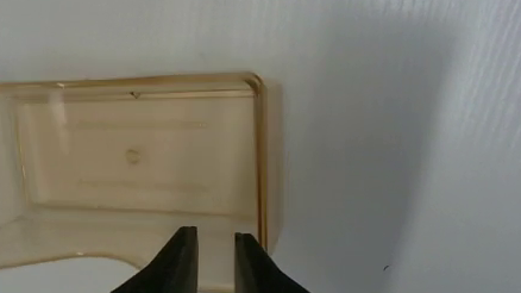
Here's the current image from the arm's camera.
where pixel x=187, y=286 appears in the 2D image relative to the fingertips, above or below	Below
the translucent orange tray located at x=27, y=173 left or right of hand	Left
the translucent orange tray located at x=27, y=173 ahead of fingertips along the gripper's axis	8.0 centimeters
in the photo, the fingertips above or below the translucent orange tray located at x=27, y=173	Below
